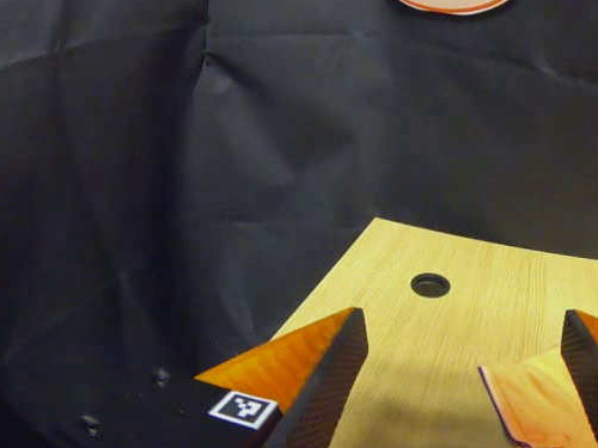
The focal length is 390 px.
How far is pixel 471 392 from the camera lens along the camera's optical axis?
33.9cm

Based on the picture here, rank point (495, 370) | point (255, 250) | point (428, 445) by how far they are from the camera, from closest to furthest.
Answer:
point (428, 445), point (495, 370), point (255, 250)

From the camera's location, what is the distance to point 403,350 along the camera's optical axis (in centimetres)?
40.5

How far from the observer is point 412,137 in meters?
0.547

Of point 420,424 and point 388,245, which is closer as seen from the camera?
point 420,424

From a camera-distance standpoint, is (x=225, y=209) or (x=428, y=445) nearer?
(x=428, y=445)

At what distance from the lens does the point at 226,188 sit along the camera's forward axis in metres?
0.718

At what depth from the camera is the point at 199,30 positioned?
58.1cm

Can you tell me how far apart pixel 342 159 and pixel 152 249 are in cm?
41.7

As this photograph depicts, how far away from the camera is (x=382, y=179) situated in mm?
623

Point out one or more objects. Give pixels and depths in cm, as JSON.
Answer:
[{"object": "black booth wall", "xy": [539, 121], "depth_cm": 41.6}]

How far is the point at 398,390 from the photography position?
36.0 cm

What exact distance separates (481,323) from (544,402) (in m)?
0.147

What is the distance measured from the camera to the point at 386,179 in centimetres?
61.8

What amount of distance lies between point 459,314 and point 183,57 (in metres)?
0.616

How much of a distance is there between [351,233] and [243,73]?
37.3cm

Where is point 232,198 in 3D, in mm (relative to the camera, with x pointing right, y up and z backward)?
(-128, 48, -728)

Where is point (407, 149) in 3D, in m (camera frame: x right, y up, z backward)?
(0.166, 0.130, -0.564)
